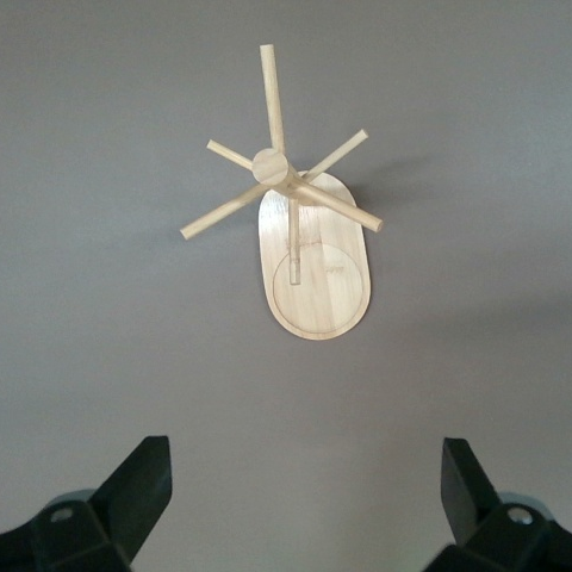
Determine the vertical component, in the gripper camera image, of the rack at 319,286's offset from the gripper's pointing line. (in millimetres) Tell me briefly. Approximately 29 millimetres up.
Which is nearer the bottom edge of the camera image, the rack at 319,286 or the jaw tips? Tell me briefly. The jaw tips are nearer the bottom of the camera image than the rack at 319,286.
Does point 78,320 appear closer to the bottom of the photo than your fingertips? No.
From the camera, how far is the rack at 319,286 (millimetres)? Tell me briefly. Roughly 606 millimetres.
